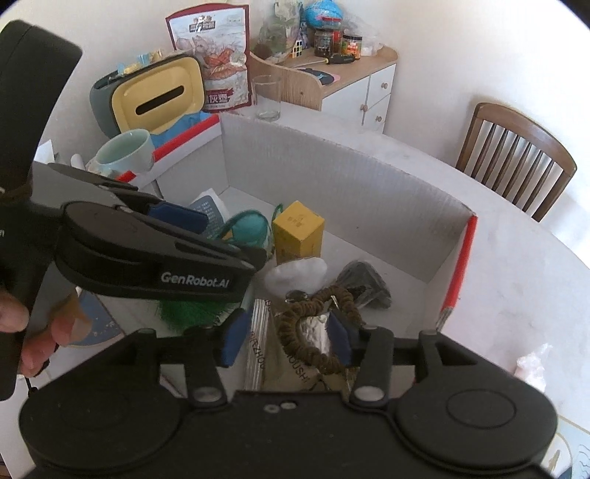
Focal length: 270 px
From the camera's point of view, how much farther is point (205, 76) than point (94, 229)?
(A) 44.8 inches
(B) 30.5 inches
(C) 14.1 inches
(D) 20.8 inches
(C)
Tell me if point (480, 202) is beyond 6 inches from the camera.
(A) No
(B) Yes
(B)
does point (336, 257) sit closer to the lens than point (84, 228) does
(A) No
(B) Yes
(A)
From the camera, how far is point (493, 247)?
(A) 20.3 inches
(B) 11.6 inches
(B)
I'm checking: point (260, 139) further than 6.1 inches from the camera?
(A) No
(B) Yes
(B)
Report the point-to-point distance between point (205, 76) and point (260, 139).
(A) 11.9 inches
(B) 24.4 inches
(A)
